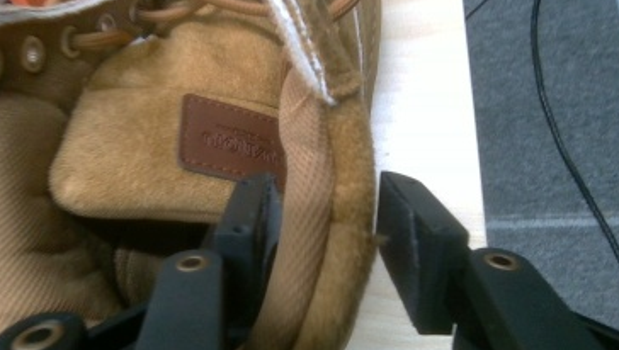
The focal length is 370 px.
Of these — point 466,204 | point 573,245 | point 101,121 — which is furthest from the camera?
point 573,245

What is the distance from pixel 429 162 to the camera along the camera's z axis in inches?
7.95

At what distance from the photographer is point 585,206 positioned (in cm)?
81.4

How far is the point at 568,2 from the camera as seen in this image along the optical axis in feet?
2.88

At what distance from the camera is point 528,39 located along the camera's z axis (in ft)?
2.88

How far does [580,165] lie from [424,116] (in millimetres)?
812

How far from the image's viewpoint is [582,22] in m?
0.87

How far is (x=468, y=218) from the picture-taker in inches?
7.73

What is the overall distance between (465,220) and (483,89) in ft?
2.57

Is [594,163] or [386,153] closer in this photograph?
[386,153]

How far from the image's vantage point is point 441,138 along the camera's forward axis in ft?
0.67

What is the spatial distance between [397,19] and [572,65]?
2.803 feet

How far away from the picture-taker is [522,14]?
2.916 feet

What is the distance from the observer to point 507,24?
0.89 m

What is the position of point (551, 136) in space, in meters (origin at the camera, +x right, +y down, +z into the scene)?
(0.535, -0.085, 0.840)

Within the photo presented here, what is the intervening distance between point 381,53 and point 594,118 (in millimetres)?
854

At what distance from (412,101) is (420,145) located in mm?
25

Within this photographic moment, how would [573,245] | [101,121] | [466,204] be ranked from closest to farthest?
[101,121]
[466,204]
[573,245]

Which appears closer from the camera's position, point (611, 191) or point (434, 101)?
point (434, 101)

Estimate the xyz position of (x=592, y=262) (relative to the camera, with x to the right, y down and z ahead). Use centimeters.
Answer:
(59.2, 18.4, 79.7)

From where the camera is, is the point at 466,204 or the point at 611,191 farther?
the point at 611,191

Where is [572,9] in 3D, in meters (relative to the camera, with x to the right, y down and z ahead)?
(0.602, -0.381, 0.874)

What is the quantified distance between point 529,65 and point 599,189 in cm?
31.0
